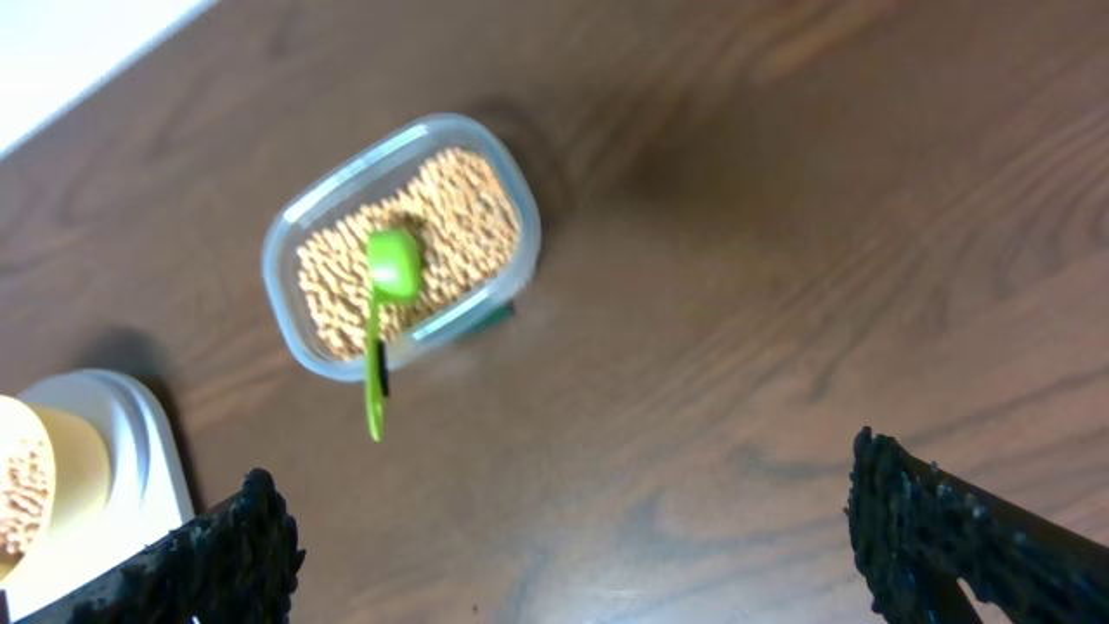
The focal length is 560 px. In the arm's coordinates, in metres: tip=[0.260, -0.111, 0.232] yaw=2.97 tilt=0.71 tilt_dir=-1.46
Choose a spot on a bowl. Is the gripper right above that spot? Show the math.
Bowl: pixel (375, 174)
Spot straight below the gripper: (649, 473)
Error right in the image ~ -0.151 m
Error up in the image ~ 0.172 m
Image right, in the arm's axes = (cos(yaw), sin(yaw)) = (cos(2.97), sin(2.97)) = (-0.985, 0.171)
Image up, in the arm's axes = (-sin(yaw), cos(yaw)) = (-0.171, -0.985)
Move = error right * image right + error up * image up = -0.151 * (-0.985, 0.171) + 0.172 * (-0.171, -0.985) = (0.119, -0.195) m
New position = tip + move = (0.260, -0.111) + (0.119, -0.195) = (0.379, -0.306) m
Distance to move = sqrt(0.119**2 + (-0.195)**2) = 0.228 m
Lined up (within 0.02 m)? 0.228 >= 0.02, so no
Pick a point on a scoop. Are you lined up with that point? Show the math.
Scoop: pixel (390, 245)
Spot straight below the gripper: (649, 473)
Error right in the image ~ -0.136 m
Error up in the image ~ 0.126 m
Image right, in the arm's axes = (cos(yaw), sin(yaw)) = (cos(2.97), sin(2.97)) = (-0.985, 0.171)
Image up, in the arm's axes = (-sin(yaw), cos(yaw)) = (-0.171, -0.985)
Move = error right * image right + error up * image up = -0.136 * (-0.985, 0.171) + 0.126 * (-0.171, -0.985) = (0.112, -0.147) m
New position = tip + move = (0.260, -0.111) + (0.112, -0.147) = (0.372, -0.258) m
Distance to move = sqrt(0.112**2 + (-0.147)**2) = 0.185 m
Lined up (within 0.02 m)? 0.185 >= 0.02, so no
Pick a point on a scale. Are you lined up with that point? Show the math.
Scale: pixel (106, 397)
Spot straight below the gripper: (649, 473)
Error right in the image ~ -0.368 m
Error up in the image ~ 0.046 m
Image right, in the arm's axes = (cos(yaw), sin(yaw)) = (cos(2.97), sin(2.97)) = (-0.985, 0.171)
Image up, in the arm's axes = (-sin(yaw), cos(yaw)) = (-0.171, -0.985)
Move = error right * image right + error up * image up = -0.368 * (-0.985, 0.171) + 0.046 * (-0.171, -0.985) = (0.355, -0.108) m
New position = tip + move = (0.260, -0.111) + (0.355, -0.108) = (0.615, -0.219) m
Distance to move = sqrt(0.355**2 + (-0.108)**2) = 0.371 m
Lined up (within 0.02 m)? 0.371 >= 0.02, so no
